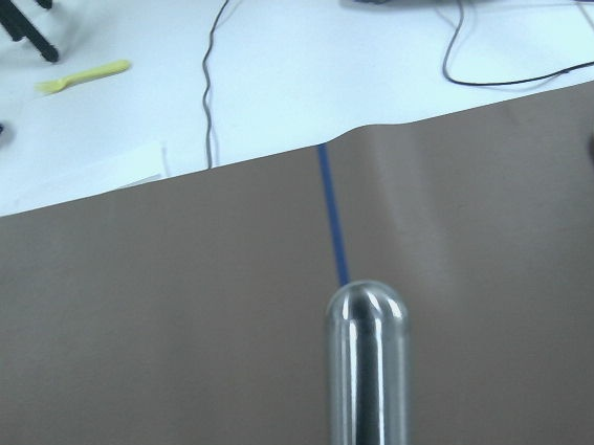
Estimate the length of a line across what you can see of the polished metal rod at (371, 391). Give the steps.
Physical span ≈ 1.9 cm
Endpoints: (328, 392), (408, 391)
Apparent span = √((408 − 328)² + (392 − 391)²) = 80 px
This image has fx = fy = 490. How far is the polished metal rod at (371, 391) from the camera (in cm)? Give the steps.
Distance from the camera = focal length × physical span / apparent span = 490 × 1.9 / 80 = 11.6 cm
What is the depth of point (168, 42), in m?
0.841
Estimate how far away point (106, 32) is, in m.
0.880
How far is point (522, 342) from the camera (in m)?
0.394
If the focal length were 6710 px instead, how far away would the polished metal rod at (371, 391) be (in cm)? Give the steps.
Distance from the camera = focal length × physical span / apparent span = 6710 × 1.9 / 80 = 159.4 cm
